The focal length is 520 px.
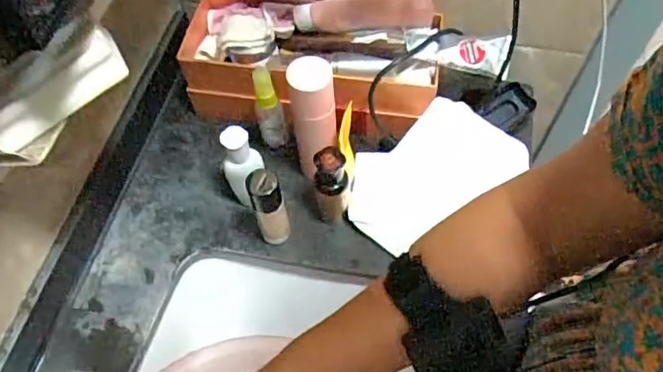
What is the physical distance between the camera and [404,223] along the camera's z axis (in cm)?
65.0

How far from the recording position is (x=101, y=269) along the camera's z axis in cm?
61.5

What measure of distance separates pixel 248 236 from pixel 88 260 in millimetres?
187

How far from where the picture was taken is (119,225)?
25.32 inches

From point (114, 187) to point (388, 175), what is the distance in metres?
0.34

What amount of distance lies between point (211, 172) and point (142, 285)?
0.562 ft

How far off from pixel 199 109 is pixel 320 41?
0.18 metres

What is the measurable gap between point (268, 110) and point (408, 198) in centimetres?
20.3

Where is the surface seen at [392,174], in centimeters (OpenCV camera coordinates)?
(7.7, -1.4, 64.8)

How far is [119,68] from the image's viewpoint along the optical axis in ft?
1.30

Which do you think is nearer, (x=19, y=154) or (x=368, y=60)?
(x=19, y=154)

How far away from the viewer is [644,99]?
10.73 inches

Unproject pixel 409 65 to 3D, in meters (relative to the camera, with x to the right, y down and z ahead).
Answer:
(0.095, -0.147, 0.634)

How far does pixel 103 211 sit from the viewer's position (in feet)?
2.11

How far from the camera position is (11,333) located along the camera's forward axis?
528 millimetres

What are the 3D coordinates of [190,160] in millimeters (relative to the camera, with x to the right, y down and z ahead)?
(-185, -33, 697)

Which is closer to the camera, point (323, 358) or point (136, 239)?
point (323, 358)

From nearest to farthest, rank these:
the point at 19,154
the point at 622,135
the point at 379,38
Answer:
the point at 622,135 → the point at 19,154 → the point at 379,38

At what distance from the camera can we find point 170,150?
69.3 cm

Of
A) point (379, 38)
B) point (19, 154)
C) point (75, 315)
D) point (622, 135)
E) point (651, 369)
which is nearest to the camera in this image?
point (651, 369)

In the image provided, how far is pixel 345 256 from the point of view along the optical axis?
1.973 feet

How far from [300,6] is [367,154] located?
0.20 metres
